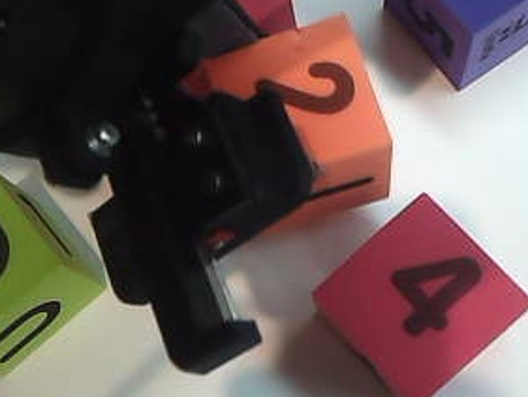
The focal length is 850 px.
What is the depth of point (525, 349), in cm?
31.2
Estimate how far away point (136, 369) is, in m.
0.326
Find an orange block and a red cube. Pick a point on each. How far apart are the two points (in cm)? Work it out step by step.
Orange block: pixel (310, 64), depth ~ 28.3 cm
Red cube: pixel (419, 300), depth ~ 27.3 cm
Difference across the image ~ 8.4 cm
Depth difference = 28.3 - 27.3 = 1.0 cm
Total distance = sqrt(difference across the image**2 + depth difference**2) = sqrt(8.4**2 + 1.0**2) = 8.5 cm
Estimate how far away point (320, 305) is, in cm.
27.8
